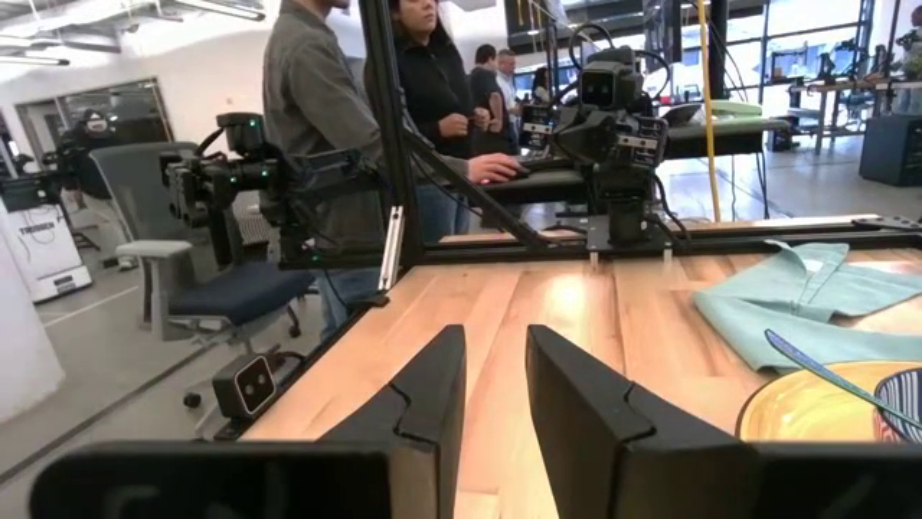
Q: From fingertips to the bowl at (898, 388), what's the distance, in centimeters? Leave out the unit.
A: 31.5
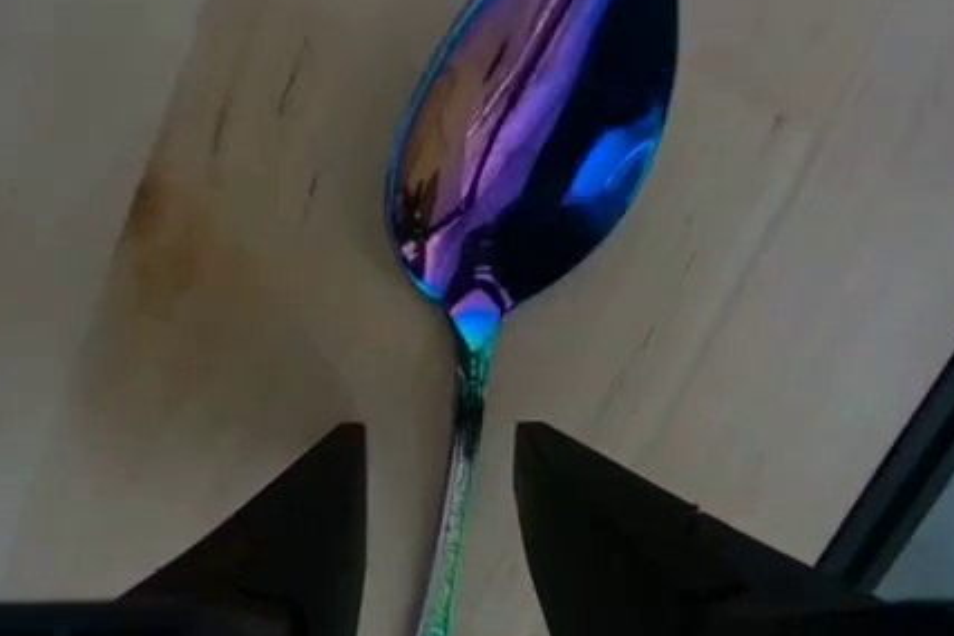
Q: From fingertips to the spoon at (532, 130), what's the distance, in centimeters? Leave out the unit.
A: 5.0
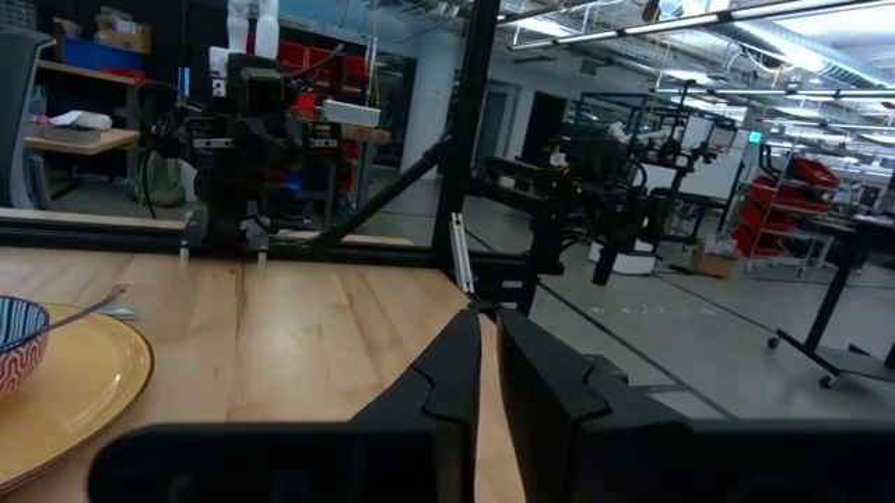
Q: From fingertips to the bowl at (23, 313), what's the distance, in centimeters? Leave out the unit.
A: 39.9
